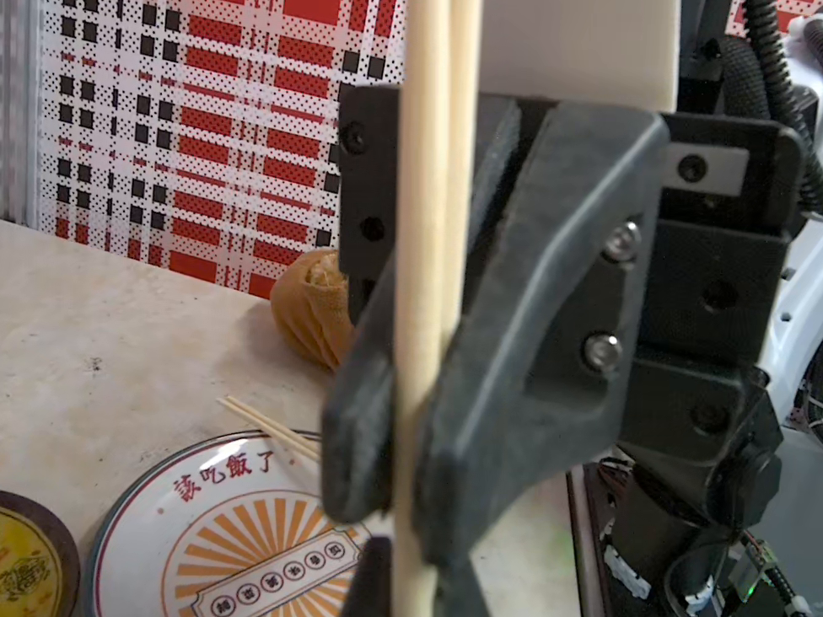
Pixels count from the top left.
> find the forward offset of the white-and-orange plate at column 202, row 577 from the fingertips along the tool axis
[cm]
13.5 cm
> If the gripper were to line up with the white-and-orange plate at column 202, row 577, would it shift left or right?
left
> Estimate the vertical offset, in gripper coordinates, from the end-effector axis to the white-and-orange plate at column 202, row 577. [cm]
20.0 cm down
